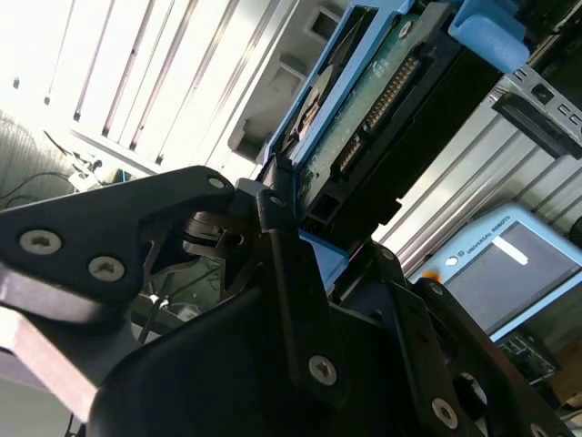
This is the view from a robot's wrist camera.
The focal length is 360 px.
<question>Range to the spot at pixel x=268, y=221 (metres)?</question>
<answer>around 0.105 metres</answer>
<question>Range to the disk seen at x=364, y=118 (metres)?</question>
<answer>around 0.117 metres</answer>
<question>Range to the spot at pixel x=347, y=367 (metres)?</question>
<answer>around 0.076 metres</answer>
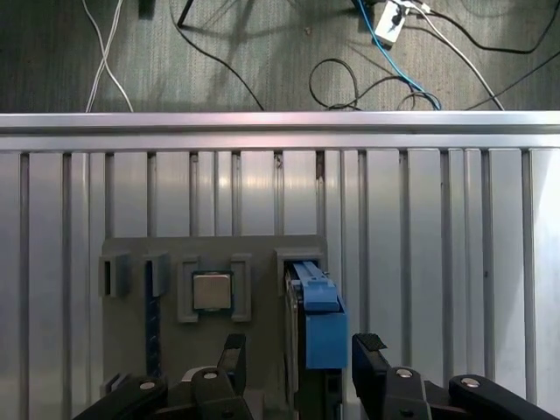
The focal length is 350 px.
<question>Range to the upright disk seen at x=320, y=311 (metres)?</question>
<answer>around 0.169 metres</answer>
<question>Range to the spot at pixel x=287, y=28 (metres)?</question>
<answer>around 1.180 metres</answer>
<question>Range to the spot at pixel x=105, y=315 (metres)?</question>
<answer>around 0.317 metres</answer>
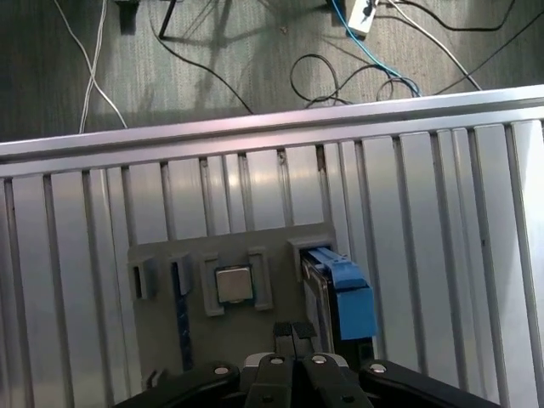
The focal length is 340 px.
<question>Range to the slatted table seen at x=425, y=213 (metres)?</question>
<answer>around 0.347 metres</answer>
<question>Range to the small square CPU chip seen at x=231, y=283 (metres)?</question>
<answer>around 0.319 metres</answer>
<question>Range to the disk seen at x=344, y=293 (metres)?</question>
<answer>around 0.183 metres</answer>
